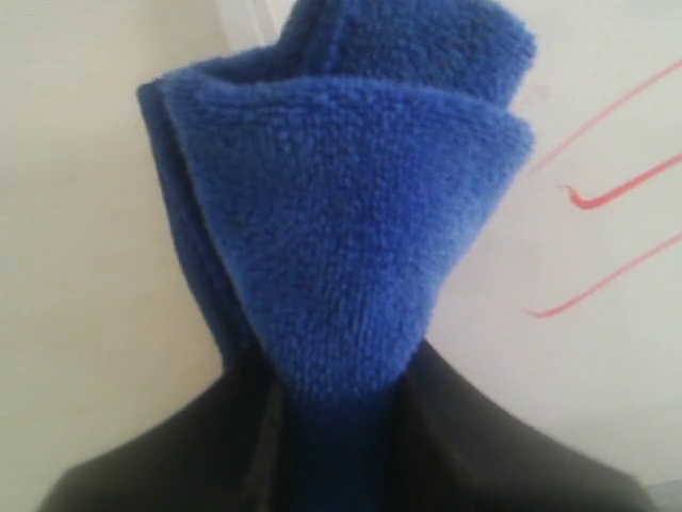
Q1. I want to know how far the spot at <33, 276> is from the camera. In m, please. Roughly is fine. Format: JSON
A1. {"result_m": 0.18}

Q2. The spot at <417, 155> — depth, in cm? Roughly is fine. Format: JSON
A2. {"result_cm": 8}

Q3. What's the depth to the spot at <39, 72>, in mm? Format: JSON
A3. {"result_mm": 168}

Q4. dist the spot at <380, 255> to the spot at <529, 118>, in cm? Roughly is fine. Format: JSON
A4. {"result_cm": 9}

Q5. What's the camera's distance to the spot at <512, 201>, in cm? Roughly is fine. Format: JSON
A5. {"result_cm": 16}

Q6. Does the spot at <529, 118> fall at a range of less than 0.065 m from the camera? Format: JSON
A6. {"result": false}

